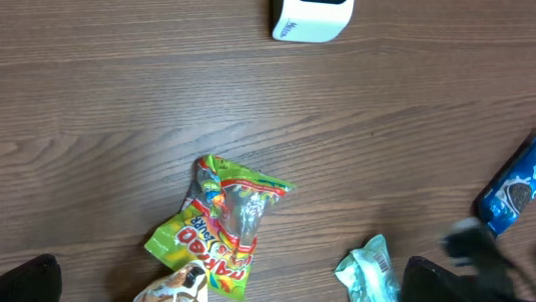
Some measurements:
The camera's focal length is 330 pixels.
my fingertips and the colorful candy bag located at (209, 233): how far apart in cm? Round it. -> 28 centimetres
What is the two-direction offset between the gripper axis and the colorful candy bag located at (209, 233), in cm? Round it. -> left by 2 centimetres, down by 17 centimetres
